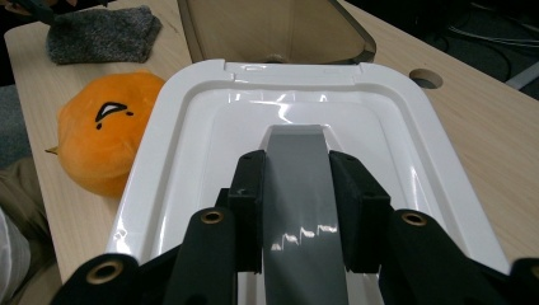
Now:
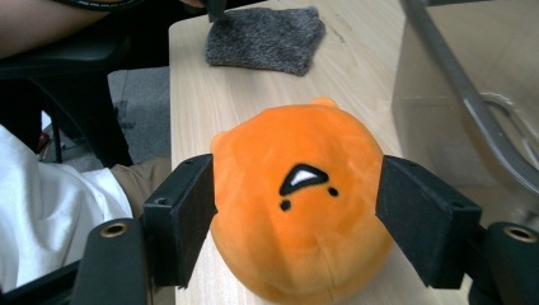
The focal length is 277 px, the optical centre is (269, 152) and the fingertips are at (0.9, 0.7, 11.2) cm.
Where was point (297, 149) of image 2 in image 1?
[105, 95]
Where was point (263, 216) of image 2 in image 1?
[87, 136]
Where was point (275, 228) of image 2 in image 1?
[94, 140]
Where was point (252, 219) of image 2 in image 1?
[80, 141]
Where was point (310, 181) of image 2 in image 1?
[113, 110]
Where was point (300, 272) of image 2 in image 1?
[114, 160]
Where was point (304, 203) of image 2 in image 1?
[110, 122]
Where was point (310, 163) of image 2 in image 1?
[114, 100]
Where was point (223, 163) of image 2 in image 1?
[63, 121]
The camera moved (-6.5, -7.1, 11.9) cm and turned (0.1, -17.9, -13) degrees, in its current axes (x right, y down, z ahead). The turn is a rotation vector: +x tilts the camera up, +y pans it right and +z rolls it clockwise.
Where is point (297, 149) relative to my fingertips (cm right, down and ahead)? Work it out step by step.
In image 1: (105, 95)
Lens distortion: small
Corrected for the turn = (105, 95) rotated by (-0.1, 17.9, 13) degrees = (220, 79)
Shift in x = 220 − 297 = -77 px
Pixels from centre = 220 − 269 = -49 px
Depth = (focal length × move right − pixels from centre × move ahead) ÷ shift = (277 × (-6.5) − (-49) × 11.9) ÷ (-77) = (-1800.5 − (-583.1)) ÷ (-77) = -1217.4 ÷ (-77) = 15.8 cm
Right of the camera = (x − centre x) × depth ÷ focal length = (297 − 269) × 15.8 ÷ 277 = 1.6 cm
Down from the camera = (y − centre y) × depth ÷ focal length = (149 − 152) × 15.8 ÷ 277 = -0.2 cm
Offset = (right, down, depth) − fingertips = (1.6, -0.2, 15.8) − (0.9, 0.7, 11.2) = (0.7, -0.9, 4.6) cm
Is that point where the fingertips would close? no
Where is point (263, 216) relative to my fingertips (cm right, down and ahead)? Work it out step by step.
In image 1: (87, 136)
Lens distortion: small
Corrected for the turn = (87, 136) rotated by (-0.1, 17.9, 13) degrees = (199, 112)
Shift in y = 112 − 216 = -104 px
Pixels from centre = 112 − 152 = -40 px
Depth = (focal length × move down − pixels from centre × move ahead) ÷ shift = (277 × (-7.1) − (-40) × 11.9) ÷ (-104) = (-1966.7 − (-476)) ÷ (-104) = -1490.7 ÷ (-104) = 14.3 cm
Right of the camera = (x − centre x) × depth ÷ focal length = (263 − 269) × 14.3 ÷ 277 = -0.3 cm
Down from the camera = (y − centre y) × depth ÷ focal length = (216 − 152) × 14.3 ÷ 277 = 3.3 cm
Offset = (right, down, depth) − fingertips = (-0.3, 3.3, 14.3) − (0.9, 0.7, 11.2) = (-1.2, 2.6, 3.1) cm
Is that point where the fingertips would close? no
